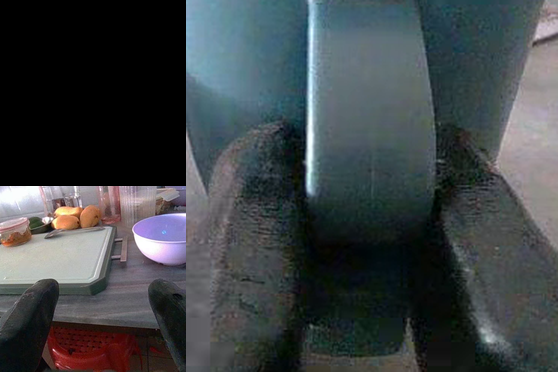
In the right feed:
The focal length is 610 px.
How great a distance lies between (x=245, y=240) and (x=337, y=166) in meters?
0.01

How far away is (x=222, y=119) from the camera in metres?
0.10

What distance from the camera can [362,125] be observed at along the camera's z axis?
0.07m

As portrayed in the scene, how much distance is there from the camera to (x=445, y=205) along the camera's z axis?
2.73 inches

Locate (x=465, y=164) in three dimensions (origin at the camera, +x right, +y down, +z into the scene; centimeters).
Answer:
(1.2, -0.3, 7.8)

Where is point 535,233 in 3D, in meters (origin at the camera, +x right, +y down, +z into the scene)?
(0.017, 0.005, 0.067)

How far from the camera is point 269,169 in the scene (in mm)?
75

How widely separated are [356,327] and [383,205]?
0.02 metres

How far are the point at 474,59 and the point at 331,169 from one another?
0.04 metres

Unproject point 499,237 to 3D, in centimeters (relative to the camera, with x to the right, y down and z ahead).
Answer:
(1.3, 0.5, 6.5)

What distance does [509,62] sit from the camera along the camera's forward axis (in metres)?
0.11

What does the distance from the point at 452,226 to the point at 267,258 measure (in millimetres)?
20

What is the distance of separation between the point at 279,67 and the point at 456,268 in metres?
0.04

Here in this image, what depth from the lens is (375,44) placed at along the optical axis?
0.249 feet

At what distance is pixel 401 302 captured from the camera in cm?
8.1

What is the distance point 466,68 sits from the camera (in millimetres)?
95

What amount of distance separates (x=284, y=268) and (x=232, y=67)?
0.04 m

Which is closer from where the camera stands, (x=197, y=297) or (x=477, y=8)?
(x=197, y=297)

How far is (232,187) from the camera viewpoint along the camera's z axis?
7.0cm
